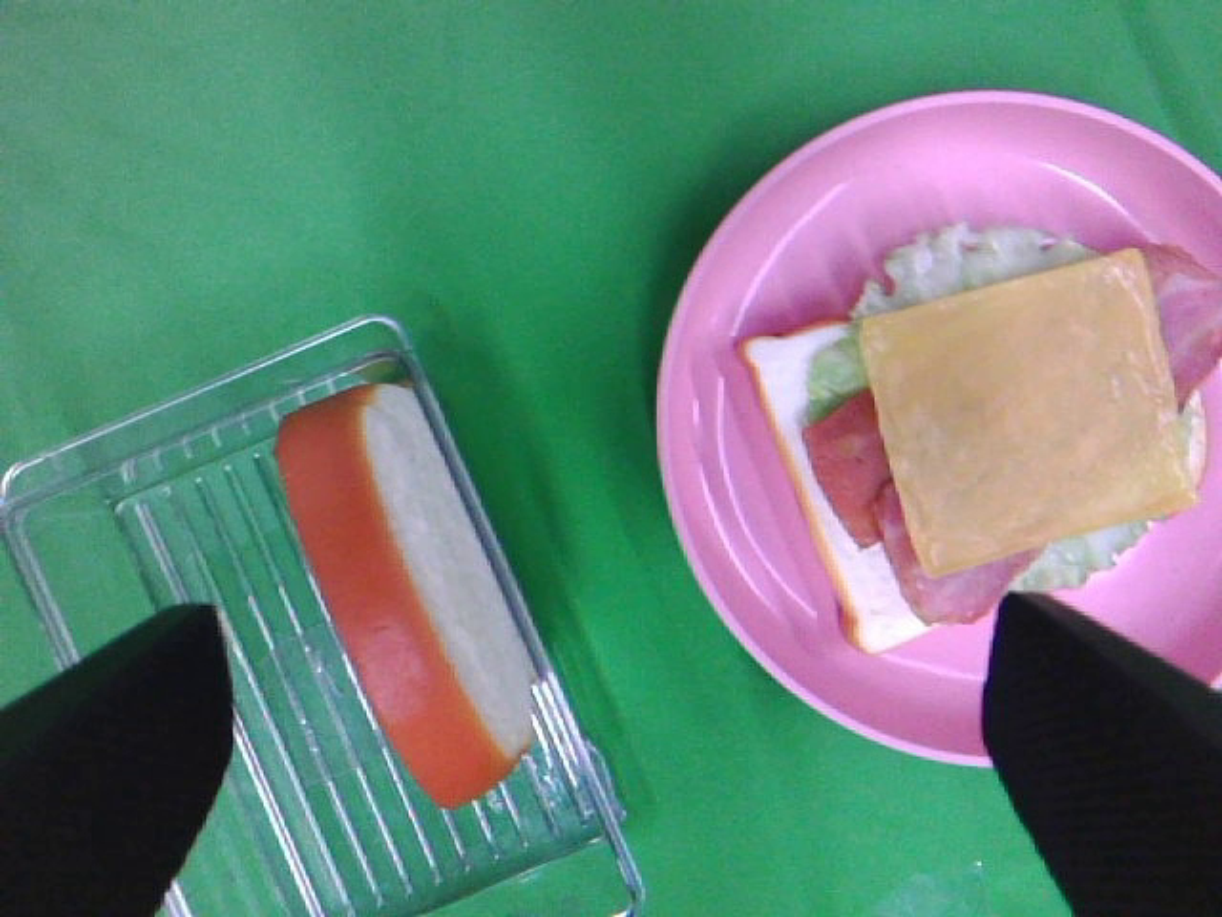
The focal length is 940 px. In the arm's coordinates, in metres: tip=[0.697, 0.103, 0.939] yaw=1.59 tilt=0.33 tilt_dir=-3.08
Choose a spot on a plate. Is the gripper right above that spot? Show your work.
Plate: pixel (1054, 163)
Going straight down, the gripper lands at: (603, 486)
Gap right in the image ≈ 0.144 m
Gap up in the image ≈ 0.109 m
Image right, in the arm's axes = (cos(yaw), sin(yaw)) = (cos(1.59), sin(1.59)) = (-0.019, 1.000)
Image up, in the arm's axes = (-sin(yaw), cos(yaw)) = (-1.000, -0.019)
Move = gap right · image right + gap up · image up = 0.144 · (-0.019, 1.000) + 0.109 · (-1.000, -0.019) = (-0.112, 0.142) m
New position = tip + move = (0.697, 0.103) + (-0.112, 0.142) = (0.585, 0.245) m
Length of the move = √((-0.112)² + 0.142²) = 0.181 m
Lined up (within 0.02 m)? 0.181 ≥ 0.02, so no
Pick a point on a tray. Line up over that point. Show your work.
Tray: pixel (155, 511)
Going straight down, the gripper lands at: (603, 486)
Gap right in the image ≈ -0.155 m
Gap up in the image ≈ -0.011 m
Image right, in the arm's axes = (cos(yaw), sin(yaw)) = (cos(1.59), sin(1.59)) = (-0.019, 1.000)
Image up, in the arm's axes = (-sin(yaw), cos(yaw)) = (-1.000, -0.019)
Move = gap right · image right + gap up · image up = -0.155 · (-0.019, 1.000) + (-0.011) · (-1.000, -0.019) = (0.014, -0.155) m
New position = tip + move = (0.697, 0.103) + (0.014, -0.155) = (0.711, -0.052) m
Length of the move = √(0.014² + (-0.155)²) = 0.156 m
Lined up before moving (within 0.02 m)? 0.156 ≥ 0.02, so no
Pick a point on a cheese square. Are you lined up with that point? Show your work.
Cheese square: pixel (1024, 392)
Going straight down, the gripper lands at: (603, 486)
Gap right in the image ≈ 0.129 m
Gap up in the image ≈ 0.036 m
Image right, in the arm's axes = (cos(yaw), sin(yaw)) = (cos(1.59), sin(1.59)) = (-0.019, 1.000)
Image up, in the arm's axes = (-sin(yaw), cos(yaw)) = (-1.000, -0.019)
Move = gap right · image right + gap up · image up = 0.129 · (-0.019, 1.000) + 0.036 · (-1.000, -0.019) = (-0.038, 0.128) m
New position = tip + move = (0.697, 0.103) + (-0.038, 0.128) = (0.659, 0.231) m
Length of the move = √((-0.038)² + 0.128²) = 0.134 m
Lined up (within 0.02 m)? 0.134 ≥ 0.02, so no
